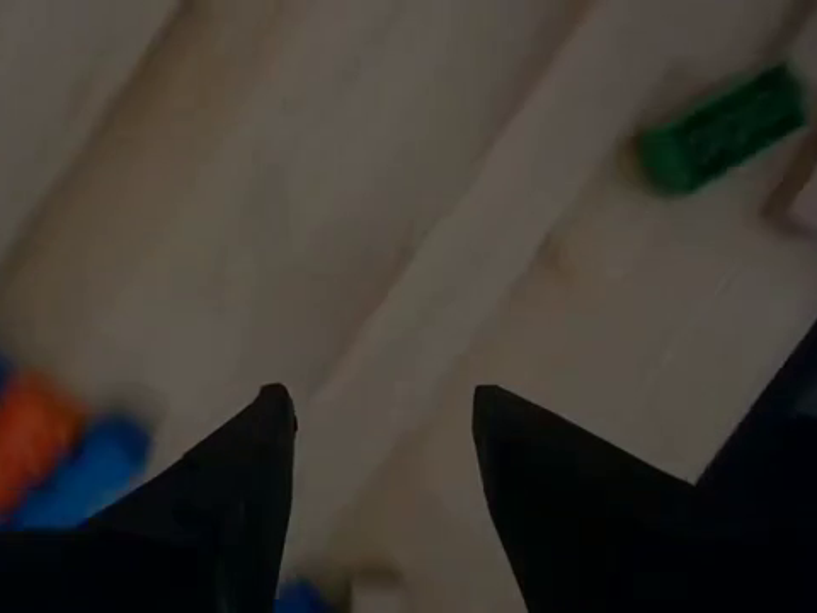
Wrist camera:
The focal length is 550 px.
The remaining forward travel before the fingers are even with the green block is 6.1 inches.
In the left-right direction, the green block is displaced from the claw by 6.2 inches to the right.
